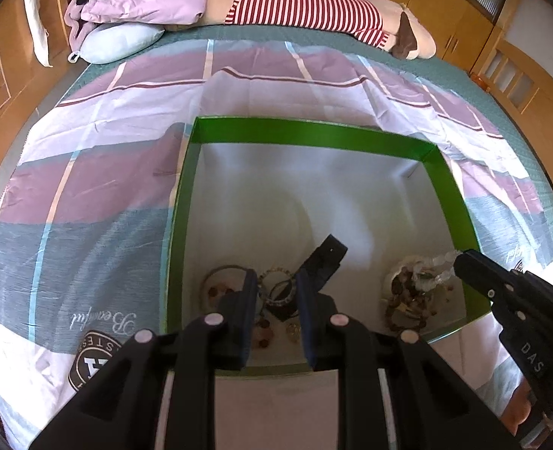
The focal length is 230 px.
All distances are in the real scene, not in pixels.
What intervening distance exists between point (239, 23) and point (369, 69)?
0.42 metres

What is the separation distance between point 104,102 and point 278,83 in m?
0.32

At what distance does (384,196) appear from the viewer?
0.867 feet

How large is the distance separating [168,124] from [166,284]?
0.25 m

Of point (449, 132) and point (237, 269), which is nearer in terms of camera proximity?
point (237, 269)

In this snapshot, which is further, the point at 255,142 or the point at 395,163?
the point at 395,163

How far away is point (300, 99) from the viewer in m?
0.34

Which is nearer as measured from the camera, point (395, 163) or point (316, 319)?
point (316, 319)

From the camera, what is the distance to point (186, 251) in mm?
170

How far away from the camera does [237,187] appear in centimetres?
24.2

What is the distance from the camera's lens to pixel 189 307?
0.552 ft

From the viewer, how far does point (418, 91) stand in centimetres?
42.5

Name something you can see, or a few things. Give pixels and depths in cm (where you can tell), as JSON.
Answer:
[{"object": "bed", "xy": [87, 188], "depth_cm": 21.8}, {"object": "open green box", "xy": [313, 133], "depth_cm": 21.2}, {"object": "ring-shaped bangle", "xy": [218, 275]}]

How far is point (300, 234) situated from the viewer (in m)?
0.23

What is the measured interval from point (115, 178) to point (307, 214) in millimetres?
233

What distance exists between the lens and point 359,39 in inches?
22.38

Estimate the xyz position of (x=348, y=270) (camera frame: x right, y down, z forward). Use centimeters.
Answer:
(7.1, 4.5, 21.8)

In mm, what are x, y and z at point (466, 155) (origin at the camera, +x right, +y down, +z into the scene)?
(391, -138, 341)
